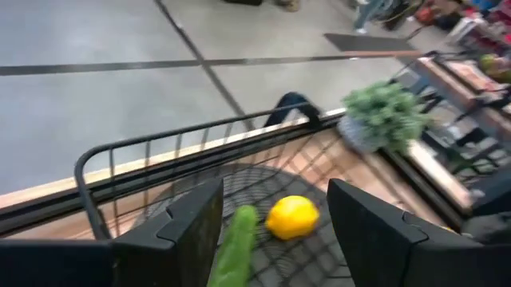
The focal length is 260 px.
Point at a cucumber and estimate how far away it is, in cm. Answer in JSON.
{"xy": [229, 275], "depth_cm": 24.9}
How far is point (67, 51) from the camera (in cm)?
154.4
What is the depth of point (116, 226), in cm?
27.2
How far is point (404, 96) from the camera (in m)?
0.46
